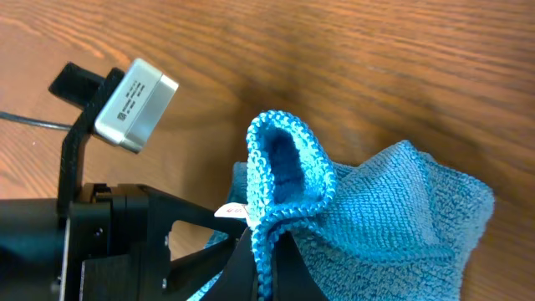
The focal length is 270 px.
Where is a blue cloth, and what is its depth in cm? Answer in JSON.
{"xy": [385, 217], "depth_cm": 14.0}
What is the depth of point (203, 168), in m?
0.239
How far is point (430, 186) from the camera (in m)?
0.154
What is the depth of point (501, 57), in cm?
17.7
